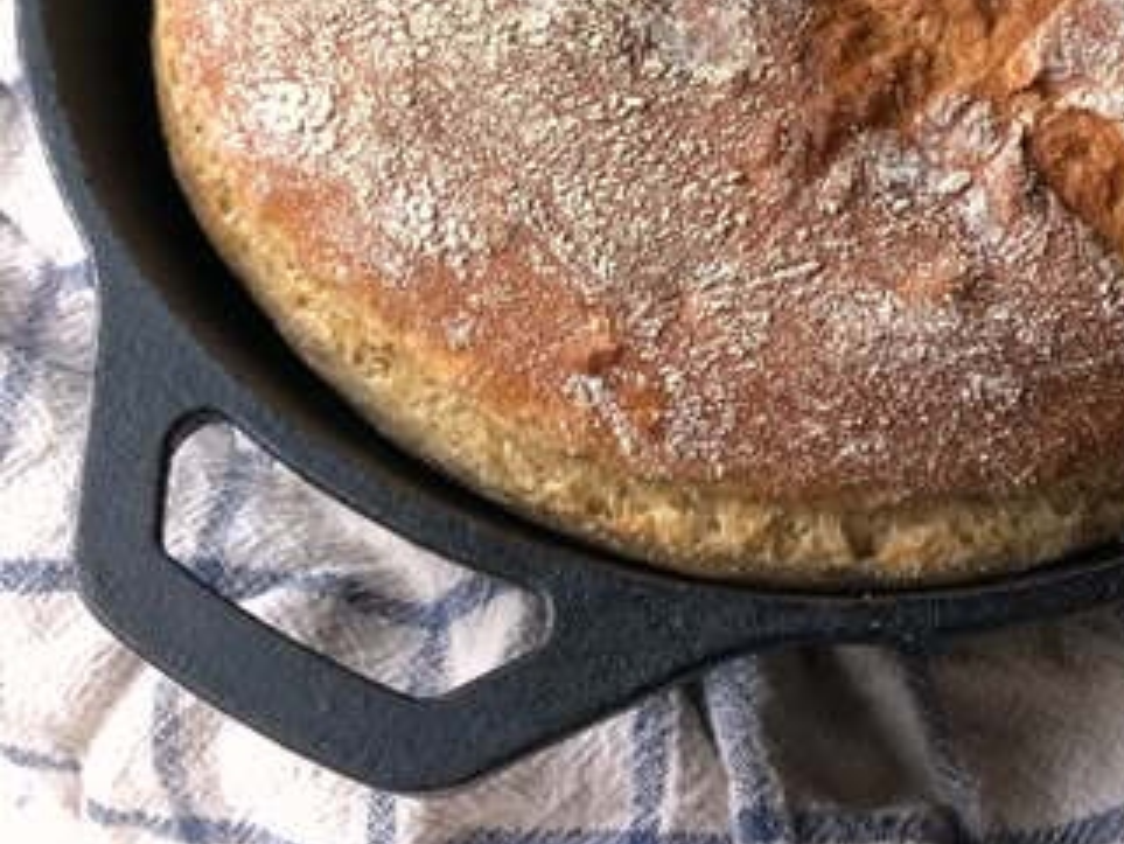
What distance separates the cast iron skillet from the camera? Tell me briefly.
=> Depth: 57.7 cm.
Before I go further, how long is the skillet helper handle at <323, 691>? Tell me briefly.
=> About 12.6 cm, I think.
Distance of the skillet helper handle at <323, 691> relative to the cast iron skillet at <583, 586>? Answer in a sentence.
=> I get 4.9 cm.
